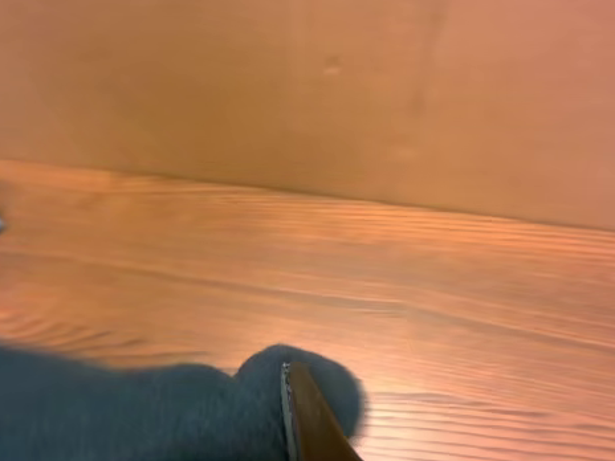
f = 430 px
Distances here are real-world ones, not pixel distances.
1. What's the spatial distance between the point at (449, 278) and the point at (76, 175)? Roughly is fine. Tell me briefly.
I get 23 inches.
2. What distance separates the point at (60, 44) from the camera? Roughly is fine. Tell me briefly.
19 inches.
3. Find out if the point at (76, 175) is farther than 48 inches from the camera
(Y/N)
N
